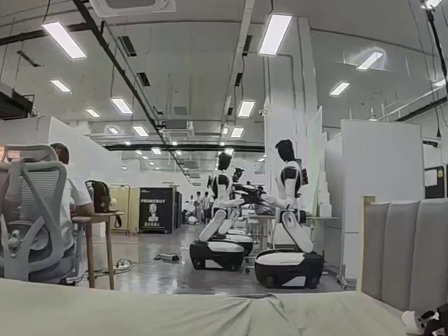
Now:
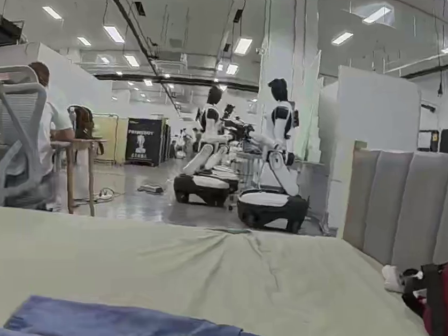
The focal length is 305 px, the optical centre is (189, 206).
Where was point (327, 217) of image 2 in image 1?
[344, 269]
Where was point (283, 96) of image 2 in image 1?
[289, 156]
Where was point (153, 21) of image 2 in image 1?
[158, 90]
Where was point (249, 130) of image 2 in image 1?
[260, 192]
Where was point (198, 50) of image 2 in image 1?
[203, 116]
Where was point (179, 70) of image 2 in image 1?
[186, 137]
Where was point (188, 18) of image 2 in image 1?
[191, 86]
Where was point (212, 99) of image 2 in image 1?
[222, 165]
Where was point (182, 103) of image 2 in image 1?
[190, 169]
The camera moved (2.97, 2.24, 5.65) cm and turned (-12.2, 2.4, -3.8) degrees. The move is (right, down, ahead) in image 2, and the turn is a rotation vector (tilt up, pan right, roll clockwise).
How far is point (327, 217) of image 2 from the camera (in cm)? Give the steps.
In image 1: (344, 269)
Lens distortion: too large to triangulate
Depth ≈ 297.8 cm
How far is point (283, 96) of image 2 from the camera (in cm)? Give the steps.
In image 1: (289, 156)
Lens distortion: too large to triangulate
Depth ≈ 287.9 cm
